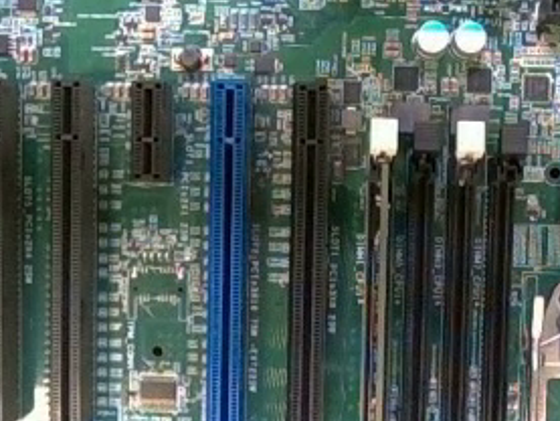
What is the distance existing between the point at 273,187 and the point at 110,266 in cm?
4.8

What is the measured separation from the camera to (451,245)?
202 millimetres

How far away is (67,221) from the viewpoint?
20.6cm

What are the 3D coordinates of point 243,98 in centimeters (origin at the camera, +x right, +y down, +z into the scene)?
(-0.9, -2.8, 20.3)

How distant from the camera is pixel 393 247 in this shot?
0.205 metres

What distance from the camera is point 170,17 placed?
8.37 inches

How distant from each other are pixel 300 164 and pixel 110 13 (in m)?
0.064

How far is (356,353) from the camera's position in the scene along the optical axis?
0.207m

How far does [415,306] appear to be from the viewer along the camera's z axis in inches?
8.01

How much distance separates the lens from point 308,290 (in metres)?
0.204

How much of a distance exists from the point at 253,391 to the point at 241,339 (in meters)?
0.016

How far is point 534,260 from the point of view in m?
0.203

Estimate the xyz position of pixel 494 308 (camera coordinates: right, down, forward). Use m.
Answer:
(0.055, 0.025, 0.202)

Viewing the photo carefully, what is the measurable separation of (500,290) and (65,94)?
0.398 ft

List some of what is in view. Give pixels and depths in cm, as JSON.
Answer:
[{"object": "motherboard", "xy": [160, 314], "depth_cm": 21.2}]
